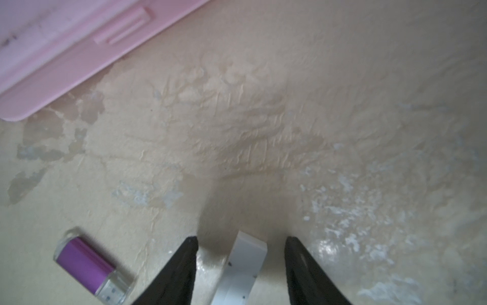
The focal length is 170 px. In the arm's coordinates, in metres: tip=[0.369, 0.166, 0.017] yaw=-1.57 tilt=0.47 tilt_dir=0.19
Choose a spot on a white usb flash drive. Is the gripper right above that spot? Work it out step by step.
White usb flash drive: at (245, 263)
Going straight down, the gripper lands at: (241, 249)
Error right in the image: about 0.002 m
Error up in the image: about -0.008 m
Image right, in the arm's axes = (cos(yaw), sin(yaw)) = (cos(-1.57), sin(-1.57)) = (0.001, -1.000)
Image up, in the arm's axes = (-sin(yaw), cos(yaw)) = (1.000, 0.001)
Move = error right * image right + error up * image up = 0.002 * (0.001, -1.000) + (-0.008) * (1.000, 0.001) = (-0.008, -0.002) m
Target = tip + move = (0.369, 0.166) + (-0.008, -0.002) = (0.361, 0.164) m
Distance to move = sqrt((-0.008)^2 + (-0.002)^2) = 0.008 m
Lined up (within 0.02 m)? 0.008 < 0.02, so yes
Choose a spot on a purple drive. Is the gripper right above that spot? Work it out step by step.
Purple drive: at (87, 266)
Going straight down, the gripper lands at: (241, 249)
Error right in the image: about -0.093 m
Error up in the image: about -0.015 m
Image right, in the arm's axes = (cos(yaw), sin(yaw)) = (cos(-1.57), sin(-1.57)) = (0.001, -1.000)
Image up, in the arm's axes = (-sin(yaw), cos(yaw)) = (1.000, 0.001)
Move = error right * image right + error up * image up = -0.093 * (0.001, -1.000) + (-0.015) * (1.000, 0.001) = (-0.015, 0.093) m
Target = tip + move = (0.369, 0.166) + (-0.015, 0.093) = (0.354, 0.259) m
Distance to move = sqrt((-0.015)^2 + 0.093^2) = 0.094 m
Lined up (within 0.02 m)? 0.094 >= 0.02, so no
